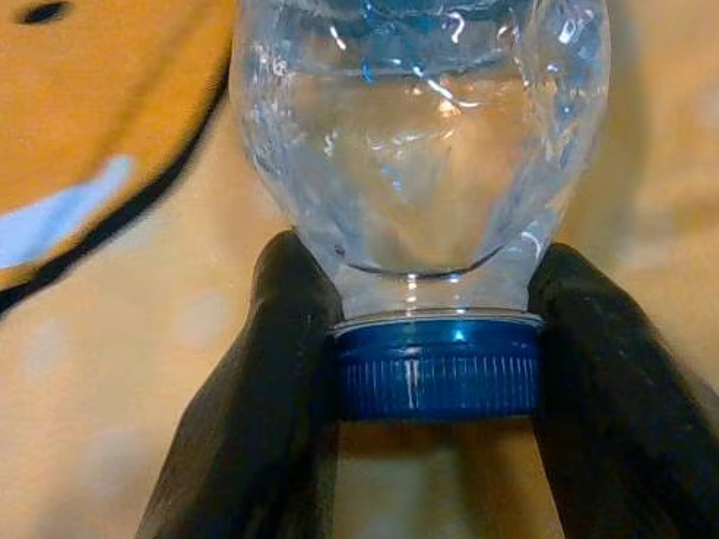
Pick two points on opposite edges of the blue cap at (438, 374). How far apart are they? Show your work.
Physical size ~ 1.3 cm
Edge pixels: (436, 317), (441, 420)
Size in the image = sqrt((441 - 436)**2 + (420 - 317)**2) = 103 px
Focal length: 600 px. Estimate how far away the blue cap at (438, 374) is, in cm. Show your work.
Depth = focal length * physical size / size in the image = 600 * 1.3 / 103 = 7.6 cm
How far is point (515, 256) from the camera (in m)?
0.088
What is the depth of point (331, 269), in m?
0.090
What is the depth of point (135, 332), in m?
0.103
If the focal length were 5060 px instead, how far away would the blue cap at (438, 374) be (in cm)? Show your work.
Depth = focal length * physical size / size in the image = 5060 * 1.3 / 103 = 63.9 cm
